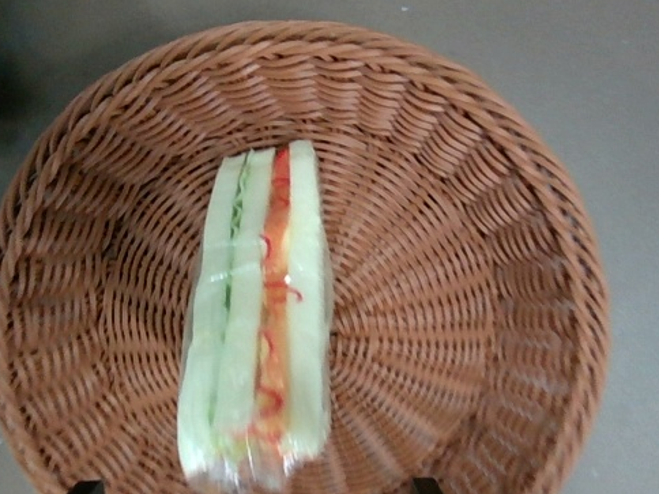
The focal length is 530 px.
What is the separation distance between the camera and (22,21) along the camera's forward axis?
285 millimetres

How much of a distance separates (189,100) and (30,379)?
0.154 metres

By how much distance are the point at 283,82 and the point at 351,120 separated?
3.9cm

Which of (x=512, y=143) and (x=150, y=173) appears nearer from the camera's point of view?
(x=512, y=143)

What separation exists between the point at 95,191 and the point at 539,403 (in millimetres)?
246

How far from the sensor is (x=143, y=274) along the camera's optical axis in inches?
11.02

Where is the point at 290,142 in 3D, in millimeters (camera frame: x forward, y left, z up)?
(273, 20, 53)

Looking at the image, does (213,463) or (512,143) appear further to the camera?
(512,143)

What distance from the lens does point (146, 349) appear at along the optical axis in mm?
282

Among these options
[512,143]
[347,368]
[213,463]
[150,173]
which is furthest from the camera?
[347,368]

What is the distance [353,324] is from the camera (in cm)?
28.9

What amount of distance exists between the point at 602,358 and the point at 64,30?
12.63 inches

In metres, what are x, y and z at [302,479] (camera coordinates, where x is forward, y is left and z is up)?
(0.296, 0.015, -0.134)

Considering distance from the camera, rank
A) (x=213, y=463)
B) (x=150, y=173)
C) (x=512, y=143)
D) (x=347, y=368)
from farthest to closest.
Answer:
(x=347, y=368)
(x=150, y=173)
(x=512, y=143)
(x=213, y=463)

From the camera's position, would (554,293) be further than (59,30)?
No

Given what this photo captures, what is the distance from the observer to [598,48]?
0.285 meters

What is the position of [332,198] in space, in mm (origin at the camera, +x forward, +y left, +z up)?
(280, -2, 25)

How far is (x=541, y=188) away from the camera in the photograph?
0.793 ft

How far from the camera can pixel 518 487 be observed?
0.260m

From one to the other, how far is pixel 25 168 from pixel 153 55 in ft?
0.248

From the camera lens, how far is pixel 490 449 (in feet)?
0.915

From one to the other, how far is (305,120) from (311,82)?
24mm

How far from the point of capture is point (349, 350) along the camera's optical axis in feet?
0.953
